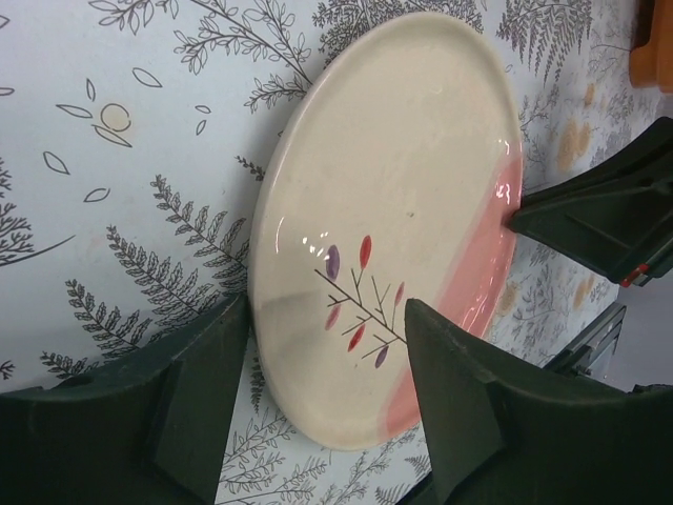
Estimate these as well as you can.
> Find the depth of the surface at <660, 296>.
around 26.5 inches
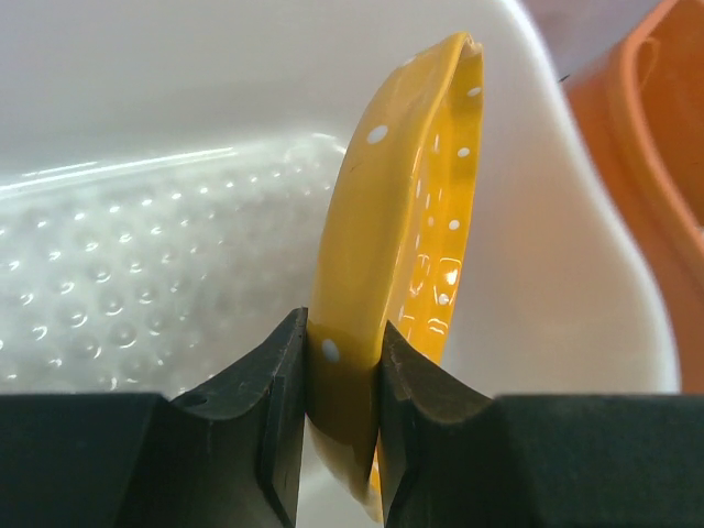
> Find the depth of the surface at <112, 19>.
around 6.7 inches
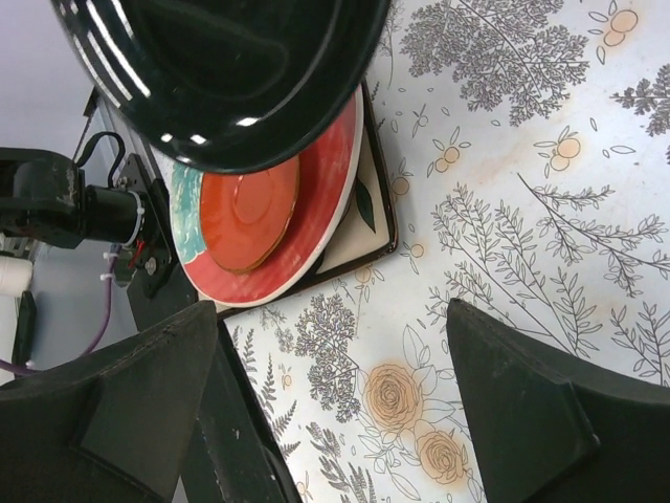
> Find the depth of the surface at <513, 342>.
around 3.9 inches
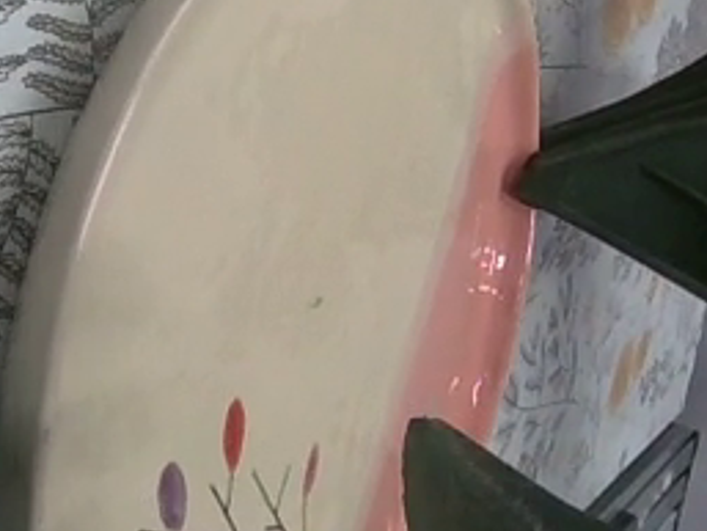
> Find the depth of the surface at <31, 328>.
around 5.8 inches
